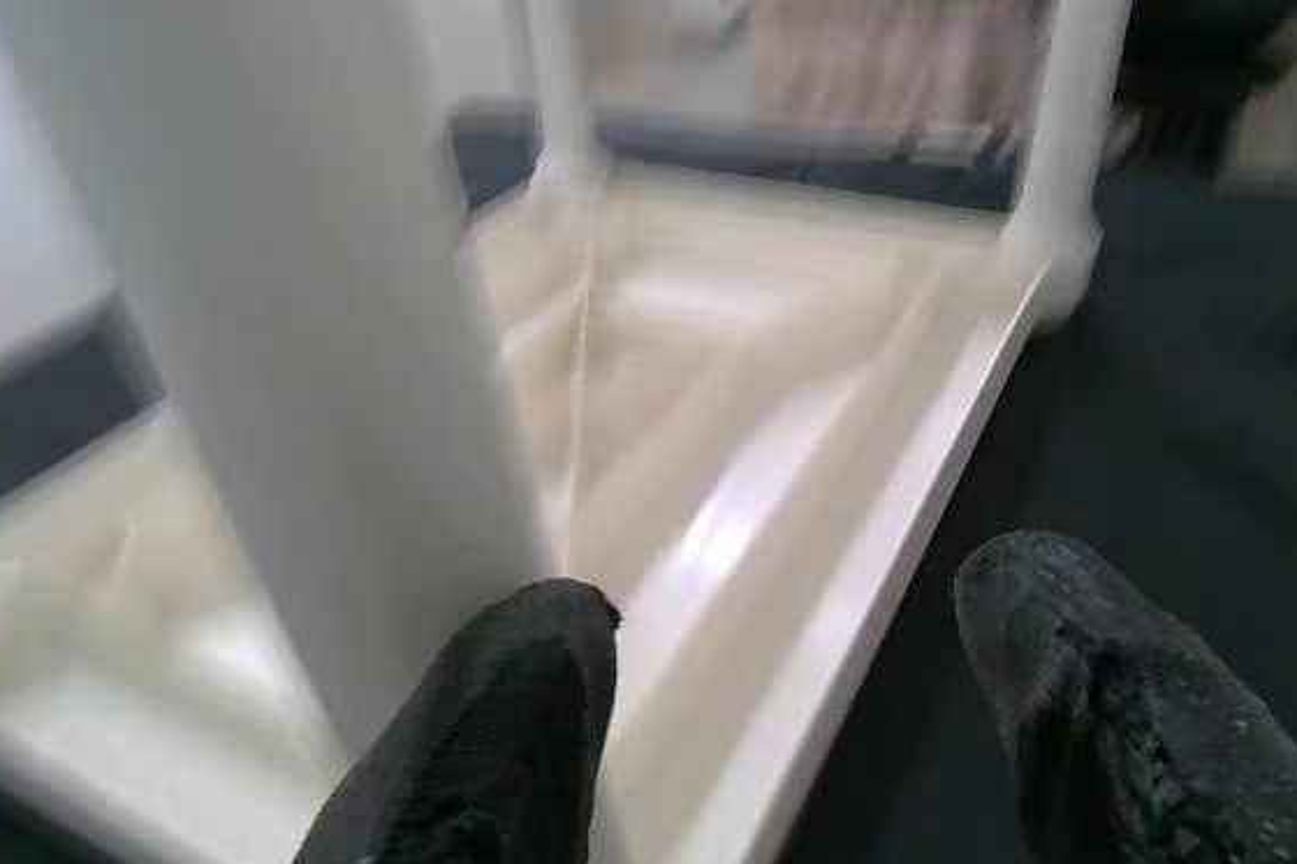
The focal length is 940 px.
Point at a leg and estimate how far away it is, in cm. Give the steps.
Pixel: (281, 316)
Endpoints: (152, 356), (458, 212)
Size in the image = √((458 − 152)² + (356 − 212)²) = 338 px
Real size ≈ 3.0 cm
Distance = focal length × real size ÷ size in the image = 940 × 3.0 ÷ 338 = 8.3 cm
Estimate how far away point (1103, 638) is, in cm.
7.4
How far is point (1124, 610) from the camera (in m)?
0.077
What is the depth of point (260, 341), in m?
0.080
